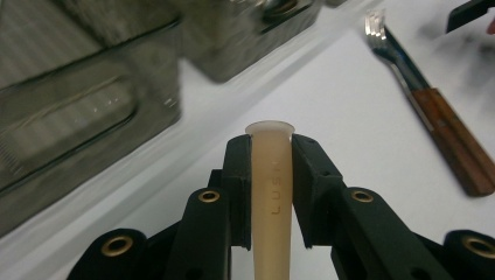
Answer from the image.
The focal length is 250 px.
- The beige plastic handle at (x=271, y=193) further away than pixel (x=71, y=196)? Write 1 for yes and 0 for no.
- 0
- Given 600 mm, is pixel (x=355, y=15) nearer the camera than that? Write 1 for yes and 0 for no.
- 1
- If I'm looking through this camera, how far away is pixel (x=240, y=190)?
- Roughly 76 mm from the viewpoint.
- Quick one: depth of pixel (x=96, y=184)?
- About 146 mm.
- Please compute the straight-line distance between pixel (x=71, y=196) and the beige plastic handle at (x=271, y=193).
- Around 119 mm.
- Given 410 mm, is pixel (x=216, y=59) nearer the camera than that? Write 1 for yes and 0 for no.
- 1
